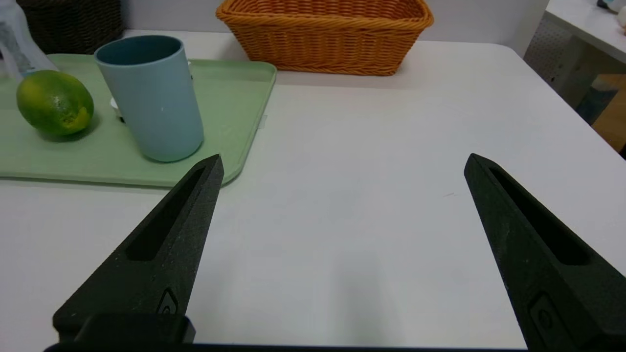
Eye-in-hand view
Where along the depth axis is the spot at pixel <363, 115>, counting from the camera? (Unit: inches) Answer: 15.7 inches
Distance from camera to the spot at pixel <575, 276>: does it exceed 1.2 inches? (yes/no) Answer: Yes
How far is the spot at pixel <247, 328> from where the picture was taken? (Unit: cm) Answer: 20.7 centimeters
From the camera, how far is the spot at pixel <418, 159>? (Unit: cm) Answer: 33.6 centimeters
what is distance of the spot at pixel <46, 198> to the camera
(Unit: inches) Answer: 11.4 inches
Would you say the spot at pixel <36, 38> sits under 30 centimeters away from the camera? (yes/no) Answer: No
